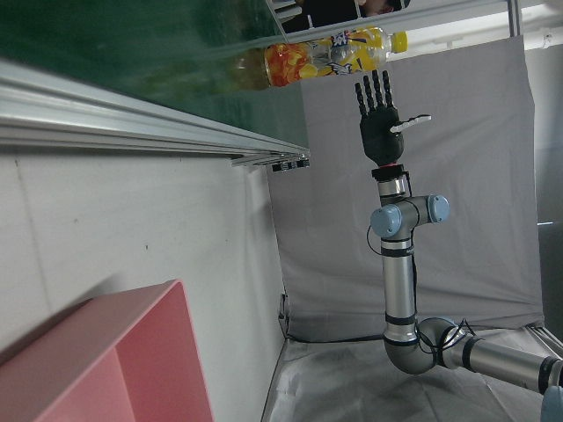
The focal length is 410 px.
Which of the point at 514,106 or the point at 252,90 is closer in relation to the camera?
the point at 252,90

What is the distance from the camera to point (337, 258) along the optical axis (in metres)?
1.537

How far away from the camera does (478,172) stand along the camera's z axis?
1.418 m

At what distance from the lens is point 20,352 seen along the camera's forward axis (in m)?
0.348

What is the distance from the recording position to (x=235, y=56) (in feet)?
1.501

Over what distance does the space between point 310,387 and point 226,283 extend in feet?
1.688

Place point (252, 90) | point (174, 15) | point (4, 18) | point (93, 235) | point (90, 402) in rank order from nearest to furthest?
point (4, 18) → point (174, 15) → point (90, 402) → point (93, 235) → point (252, 90)

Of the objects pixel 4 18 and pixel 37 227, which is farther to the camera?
pixel 37 227

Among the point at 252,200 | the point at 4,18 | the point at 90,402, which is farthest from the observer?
the point at 252,200

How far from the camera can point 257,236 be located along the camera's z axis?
1272mm

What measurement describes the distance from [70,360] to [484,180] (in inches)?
56.08

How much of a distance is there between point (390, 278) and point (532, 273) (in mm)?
734

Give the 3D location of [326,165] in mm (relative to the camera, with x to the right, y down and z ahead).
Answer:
(162, -164, 1484)

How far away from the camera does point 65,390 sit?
0.891 ft

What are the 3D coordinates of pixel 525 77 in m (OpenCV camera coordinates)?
(0.819, -0.447, 1.362)

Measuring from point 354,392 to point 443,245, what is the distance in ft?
2.030

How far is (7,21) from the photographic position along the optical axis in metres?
0.138

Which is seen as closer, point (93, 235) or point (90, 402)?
point (90, 402)

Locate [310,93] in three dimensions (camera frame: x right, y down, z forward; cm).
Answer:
(9.8, -41.6, 144.3)

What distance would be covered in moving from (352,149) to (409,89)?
28.1 centimetres

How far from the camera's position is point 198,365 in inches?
19.01

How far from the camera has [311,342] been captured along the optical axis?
151.7cm

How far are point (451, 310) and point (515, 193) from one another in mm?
476
